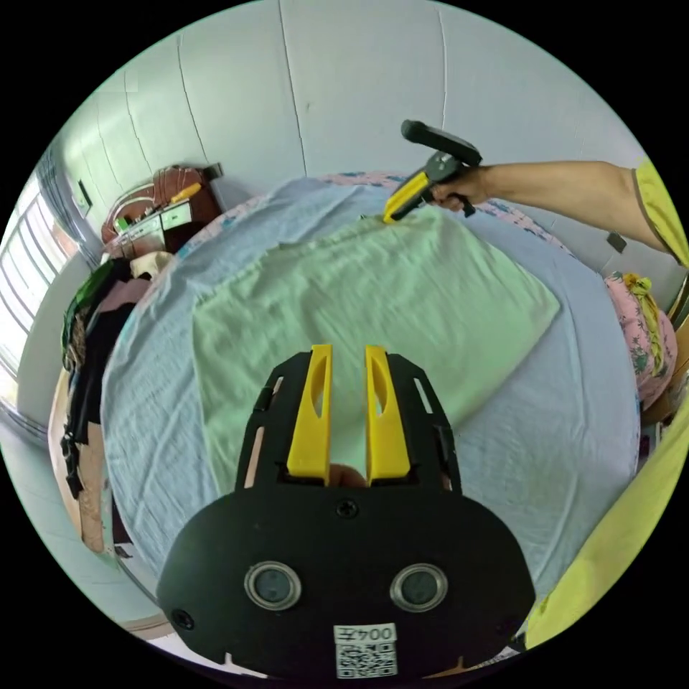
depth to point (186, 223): 80 centimeters
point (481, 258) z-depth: 33 centimeters
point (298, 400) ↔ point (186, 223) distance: 139 centimeters
